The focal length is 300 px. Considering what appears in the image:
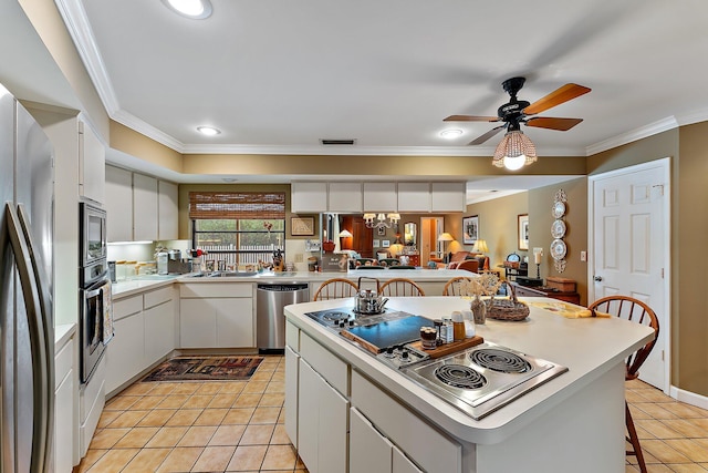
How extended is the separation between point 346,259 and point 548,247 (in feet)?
9.28

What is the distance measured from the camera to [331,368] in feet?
4.75

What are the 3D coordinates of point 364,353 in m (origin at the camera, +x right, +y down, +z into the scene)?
(0.04, 0.49, 1.26)

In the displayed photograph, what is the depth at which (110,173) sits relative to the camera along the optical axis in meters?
2.94

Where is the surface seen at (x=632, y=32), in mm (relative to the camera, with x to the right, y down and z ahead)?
(1421, -1040, 1555)

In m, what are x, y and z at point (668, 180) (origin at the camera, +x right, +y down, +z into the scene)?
(2.79, -0.50, 2.70)

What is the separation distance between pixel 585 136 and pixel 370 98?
248 centimetres

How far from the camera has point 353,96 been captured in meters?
2.28

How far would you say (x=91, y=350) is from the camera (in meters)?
1.99

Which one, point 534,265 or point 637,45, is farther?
point 534,265

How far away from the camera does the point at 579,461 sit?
3.51ft

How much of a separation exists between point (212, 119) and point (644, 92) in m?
3.39

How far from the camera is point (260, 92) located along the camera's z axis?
2.21m

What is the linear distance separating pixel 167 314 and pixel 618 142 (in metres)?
5.11

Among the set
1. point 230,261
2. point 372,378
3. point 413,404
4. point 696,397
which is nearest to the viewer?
point 413,404

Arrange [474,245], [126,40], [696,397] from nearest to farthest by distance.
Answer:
1. [126,40]
2. [696,397]
3. [474,245]

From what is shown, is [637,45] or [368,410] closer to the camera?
[368,410]

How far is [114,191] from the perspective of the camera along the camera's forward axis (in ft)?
9.78

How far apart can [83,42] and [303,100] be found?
1269mm

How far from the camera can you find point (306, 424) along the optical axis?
1687mm

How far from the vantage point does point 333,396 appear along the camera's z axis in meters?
1.42

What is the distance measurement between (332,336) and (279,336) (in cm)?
228

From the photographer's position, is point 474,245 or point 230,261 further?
point 474,245
